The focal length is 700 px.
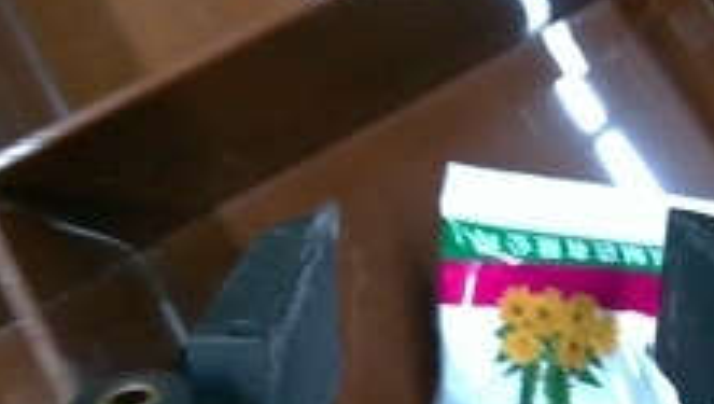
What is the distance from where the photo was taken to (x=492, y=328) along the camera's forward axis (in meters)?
0.109

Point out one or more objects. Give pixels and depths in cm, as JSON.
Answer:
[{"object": "white packet", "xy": [567, 392], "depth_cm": 10.7}]

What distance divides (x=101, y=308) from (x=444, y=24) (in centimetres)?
6.3

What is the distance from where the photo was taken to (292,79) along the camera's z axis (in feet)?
0.315

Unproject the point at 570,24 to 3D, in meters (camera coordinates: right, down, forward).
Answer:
(0.041, -0.034, 0.130)

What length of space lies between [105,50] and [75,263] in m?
0.052

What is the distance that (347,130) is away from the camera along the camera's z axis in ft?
0.410

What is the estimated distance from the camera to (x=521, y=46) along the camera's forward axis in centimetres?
13.0

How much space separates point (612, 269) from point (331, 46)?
0.188ft

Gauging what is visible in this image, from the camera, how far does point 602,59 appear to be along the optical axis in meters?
0.129

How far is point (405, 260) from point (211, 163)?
0.037 metres

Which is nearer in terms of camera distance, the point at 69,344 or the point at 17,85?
the point at 69,344

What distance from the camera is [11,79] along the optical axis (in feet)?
0.385

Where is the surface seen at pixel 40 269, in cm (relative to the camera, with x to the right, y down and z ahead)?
(-3.6, 0.8, 8.6)

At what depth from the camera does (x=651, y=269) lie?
0.111 m

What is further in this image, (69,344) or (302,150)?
(302,150)

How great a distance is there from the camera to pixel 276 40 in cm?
8.4

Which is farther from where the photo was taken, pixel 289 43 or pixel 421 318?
pixel 421 318
